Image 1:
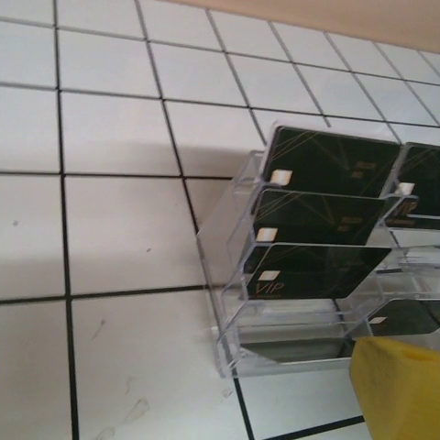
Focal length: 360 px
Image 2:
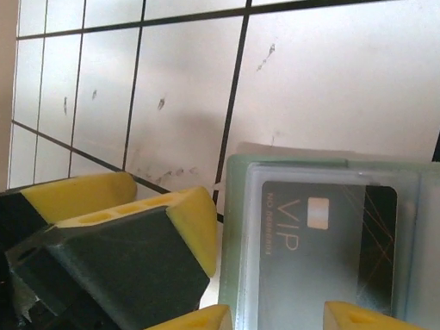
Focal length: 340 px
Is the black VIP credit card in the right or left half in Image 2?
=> right
